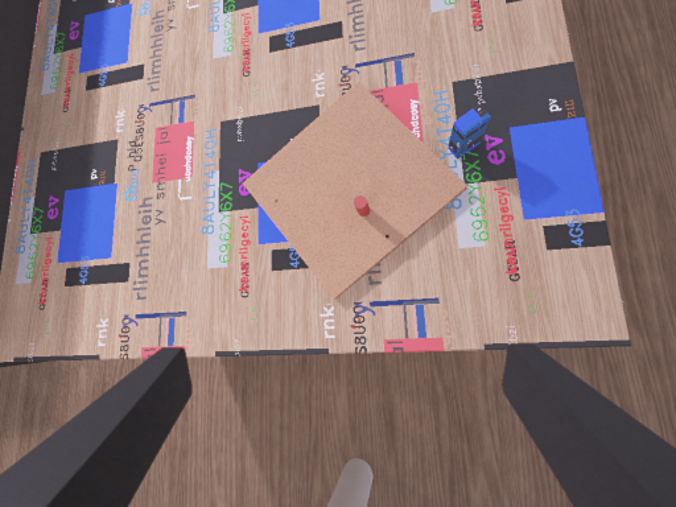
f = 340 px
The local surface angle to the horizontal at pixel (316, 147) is 0°.
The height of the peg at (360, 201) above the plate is 4 cm.
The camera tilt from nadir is 16°.
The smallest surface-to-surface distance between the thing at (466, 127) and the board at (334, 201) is 2 cm.
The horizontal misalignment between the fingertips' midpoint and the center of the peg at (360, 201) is 15 cm.
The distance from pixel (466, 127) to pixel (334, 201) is 18 cm.
